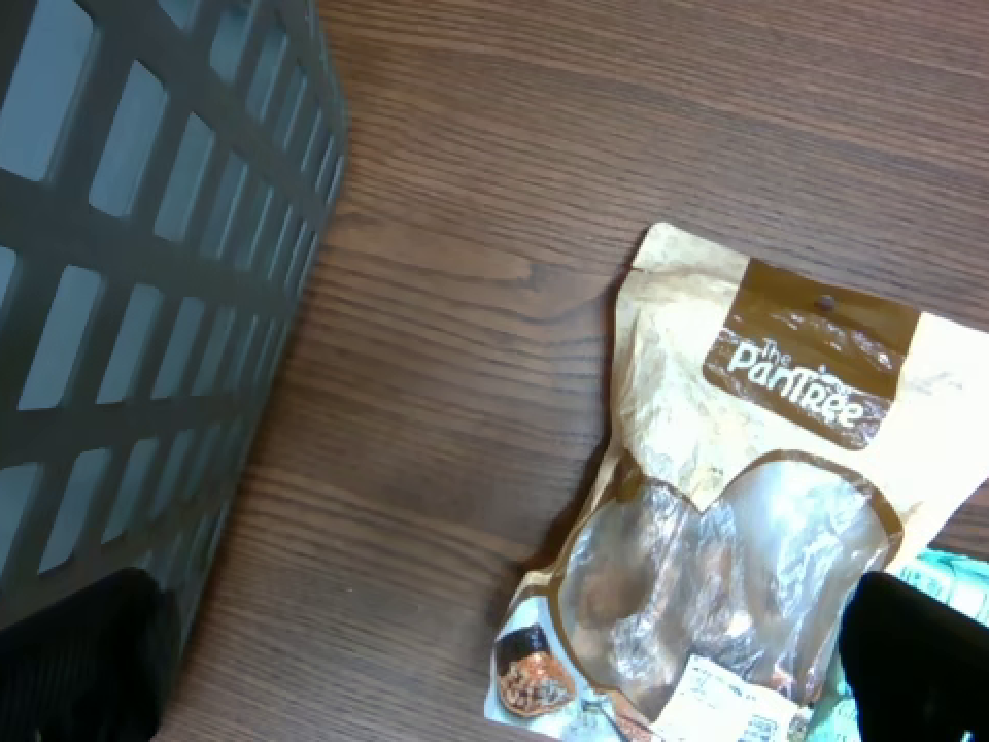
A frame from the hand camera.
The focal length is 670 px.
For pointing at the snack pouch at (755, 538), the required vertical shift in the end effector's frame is down.
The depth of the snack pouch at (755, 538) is 26.1 centimeters.
